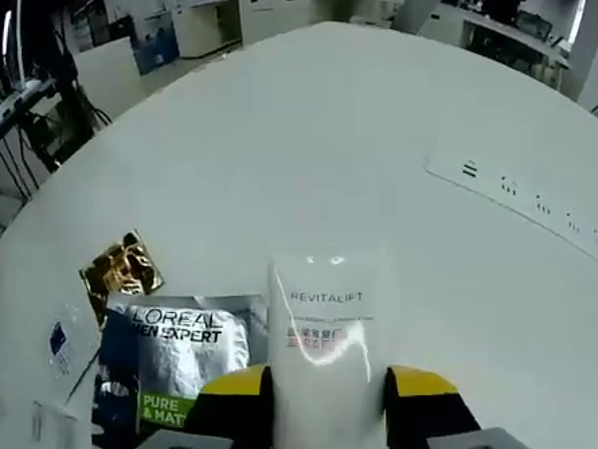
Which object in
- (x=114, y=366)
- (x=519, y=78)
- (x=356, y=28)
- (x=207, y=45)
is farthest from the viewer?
(x=207, y=45)

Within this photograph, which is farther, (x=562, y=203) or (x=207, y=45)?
(x=207, y=45)

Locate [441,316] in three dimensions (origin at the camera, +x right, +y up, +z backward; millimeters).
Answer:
(86, -55, -150)

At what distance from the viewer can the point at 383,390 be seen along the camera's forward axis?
3.75 inches

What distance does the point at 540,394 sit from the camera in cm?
10.3

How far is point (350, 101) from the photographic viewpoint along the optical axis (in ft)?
1.06

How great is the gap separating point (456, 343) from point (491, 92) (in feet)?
1.46

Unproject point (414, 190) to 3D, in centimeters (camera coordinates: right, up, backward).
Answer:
(9.4, 2.9, -21.9)

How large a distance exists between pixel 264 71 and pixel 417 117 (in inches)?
10.19

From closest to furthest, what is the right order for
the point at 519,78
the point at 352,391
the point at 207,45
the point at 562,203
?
the point at 352,391 < the point at 562,203 < the point at 519,78 < the point at 207,45

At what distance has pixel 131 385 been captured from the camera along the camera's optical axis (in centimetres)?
13.1

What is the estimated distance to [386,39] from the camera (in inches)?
21.59

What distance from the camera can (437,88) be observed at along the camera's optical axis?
357 millimetres

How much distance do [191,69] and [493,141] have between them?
3.20 m

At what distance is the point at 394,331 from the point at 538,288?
0.399 feet

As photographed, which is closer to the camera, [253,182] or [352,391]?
[352,391]

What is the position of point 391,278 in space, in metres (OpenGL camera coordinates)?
(0.058, -0.034, -0.170)

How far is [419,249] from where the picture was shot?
0.18 metres

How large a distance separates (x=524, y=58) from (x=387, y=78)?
3.18m

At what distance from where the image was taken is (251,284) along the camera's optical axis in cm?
17.6

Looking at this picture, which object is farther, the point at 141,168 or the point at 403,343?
the point at 141,168

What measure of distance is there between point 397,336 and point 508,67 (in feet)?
2.47

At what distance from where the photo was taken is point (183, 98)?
1.246ft
